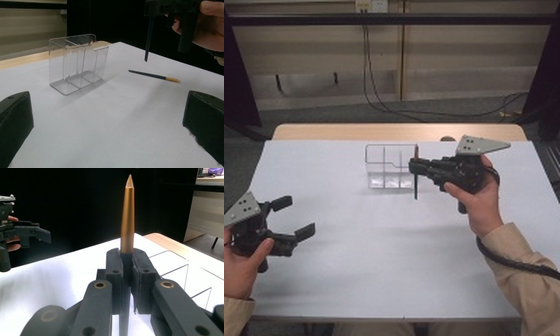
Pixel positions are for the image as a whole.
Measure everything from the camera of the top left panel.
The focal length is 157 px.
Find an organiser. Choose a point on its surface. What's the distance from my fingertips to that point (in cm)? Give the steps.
Where the fingertips would meet: pixel (105, 96), depth ≈ 11.4 cm
Organiser: pixel (78, 61), depth ≈ 30.5 cm
Ahead = object depth - fingertip depth = 30.5 - 11.4 = 19.1 cm
Right of the fingertips ≈ -3.6 cm
Down from the fingertips ≈ -5.6 cm
Distance = sqrt(ahead^2 + right^2 + down^2) = sqrt(19.1^2 + (-3.6)^2 + (-5.6)^2) = 20.2 cm
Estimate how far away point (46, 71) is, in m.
0.405
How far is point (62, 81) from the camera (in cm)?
31.4
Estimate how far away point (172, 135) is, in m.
0.264
